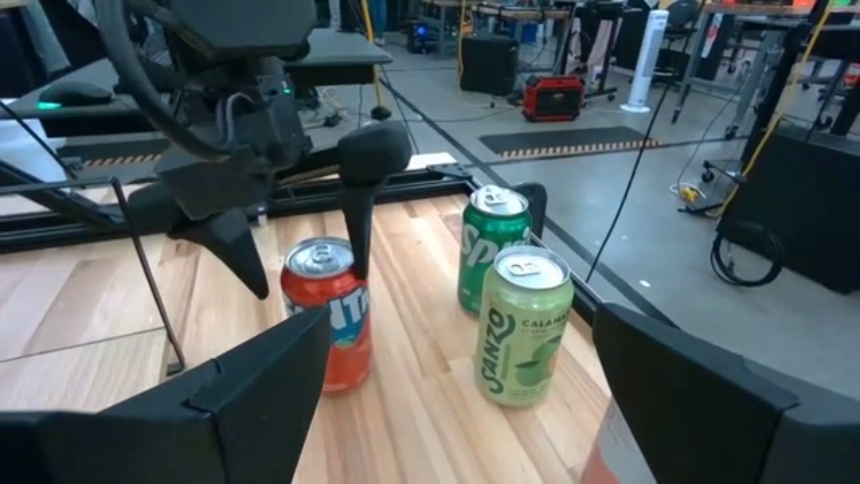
Prompt: How far to go forward till I'm level with the red can @ <320, 283>? Use centimeters. Leave out the unit.
Response: 17.8

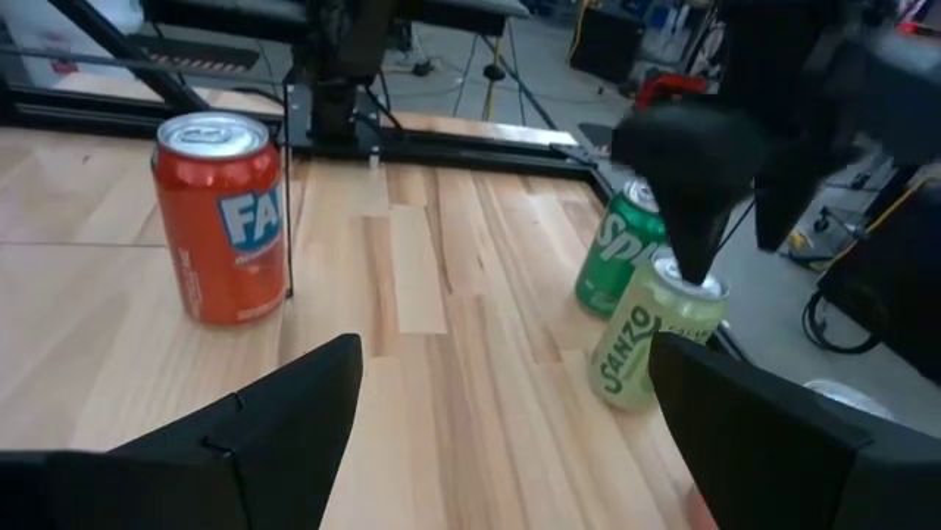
Prompt: How far to go forward till I'm level with the green can @ <632, 230>? Use centimeters. Leave out the unit.
Response: 29.0

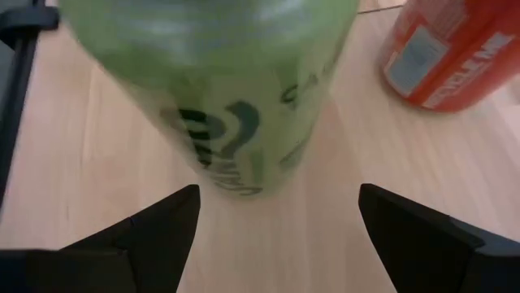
Prompt: How far to go forward till I'm level with the orange can @ <450, 56>? Use centimeters. Leave out the unit.
Response: 3.0

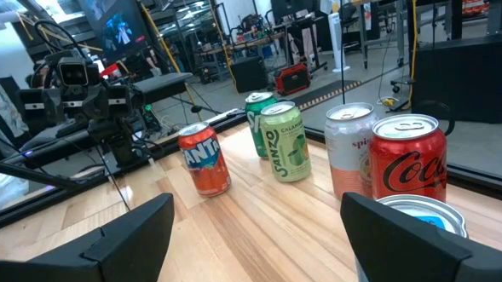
Prompt: How far to go forward till I'm level with the silver-topped can @ <351, 118>? Use centimeters. Leave out the unit.
Response: 21.5

